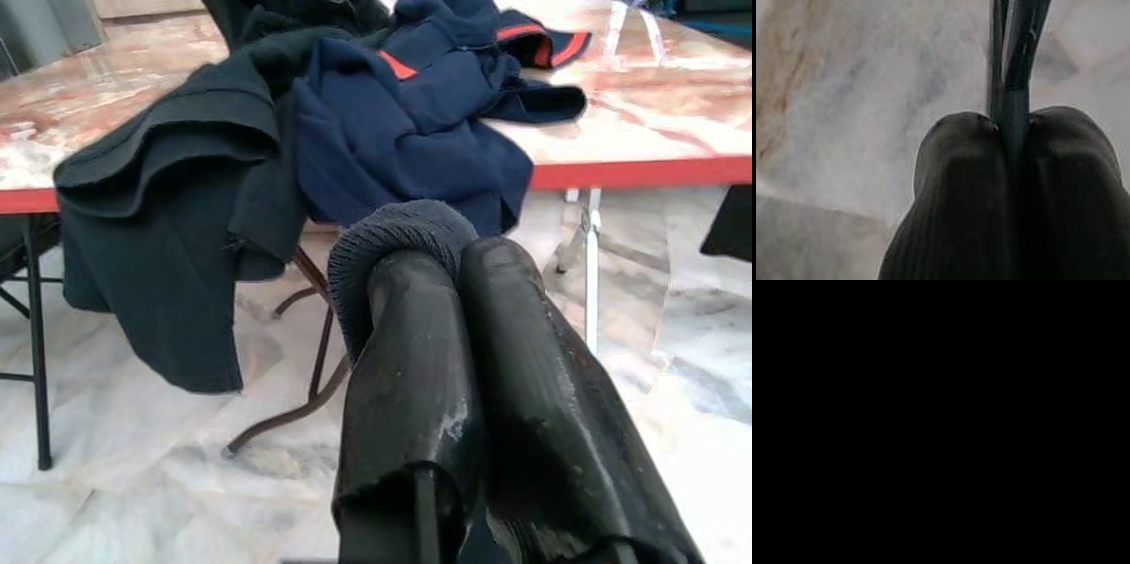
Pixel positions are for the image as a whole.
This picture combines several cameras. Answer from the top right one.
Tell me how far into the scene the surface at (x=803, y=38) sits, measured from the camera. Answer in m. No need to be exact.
0.77 m

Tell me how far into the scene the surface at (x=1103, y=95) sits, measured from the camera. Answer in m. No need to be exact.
0.61 m

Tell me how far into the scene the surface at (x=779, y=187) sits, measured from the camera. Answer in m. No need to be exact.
0.79 m

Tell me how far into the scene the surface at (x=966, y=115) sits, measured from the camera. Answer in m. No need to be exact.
0.09 m

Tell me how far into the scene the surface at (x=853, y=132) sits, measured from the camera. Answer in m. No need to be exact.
0.75 m

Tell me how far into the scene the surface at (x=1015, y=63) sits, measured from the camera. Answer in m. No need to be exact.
0.08 m

